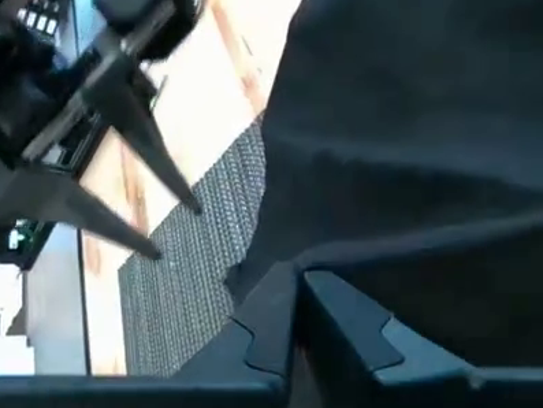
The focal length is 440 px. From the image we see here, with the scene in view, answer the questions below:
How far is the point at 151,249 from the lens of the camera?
22.6cm

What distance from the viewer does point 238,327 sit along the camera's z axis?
71mm

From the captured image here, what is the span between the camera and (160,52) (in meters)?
0.252

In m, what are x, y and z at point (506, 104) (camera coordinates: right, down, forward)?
(0.105, -0.044, 0.201)

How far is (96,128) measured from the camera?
2.082 ft

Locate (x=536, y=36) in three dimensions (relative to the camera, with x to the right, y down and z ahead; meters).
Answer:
(0.114, -0.072, 0.193)

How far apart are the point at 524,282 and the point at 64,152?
2.252 ft

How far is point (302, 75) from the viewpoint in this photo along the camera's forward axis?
29.0 centimetres

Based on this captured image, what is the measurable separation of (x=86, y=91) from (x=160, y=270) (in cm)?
27.3

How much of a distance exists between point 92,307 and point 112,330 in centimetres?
8.1

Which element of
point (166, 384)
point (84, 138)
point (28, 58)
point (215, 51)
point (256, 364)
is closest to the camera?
point (166, 384)

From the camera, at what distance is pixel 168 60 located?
20.13 inches

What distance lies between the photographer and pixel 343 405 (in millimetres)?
69

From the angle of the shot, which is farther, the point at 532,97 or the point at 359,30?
the point at 359,30

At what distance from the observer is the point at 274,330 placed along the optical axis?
71 millimetres

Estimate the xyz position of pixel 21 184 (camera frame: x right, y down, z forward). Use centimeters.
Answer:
(-11.3, -0.9, 20.0)

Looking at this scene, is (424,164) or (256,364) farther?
(424,164)

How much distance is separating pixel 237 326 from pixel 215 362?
11 mm

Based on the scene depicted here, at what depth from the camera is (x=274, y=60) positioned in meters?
0.354

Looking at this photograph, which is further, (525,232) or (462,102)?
(462,102)

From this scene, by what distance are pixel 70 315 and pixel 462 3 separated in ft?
2.059

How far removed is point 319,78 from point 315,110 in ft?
0.065

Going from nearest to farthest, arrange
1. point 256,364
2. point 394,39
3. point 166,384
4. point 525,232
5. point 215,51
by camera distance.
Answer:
point 166,384 < point 256,364 < point 525,232 < point 394,39 < point 215,51
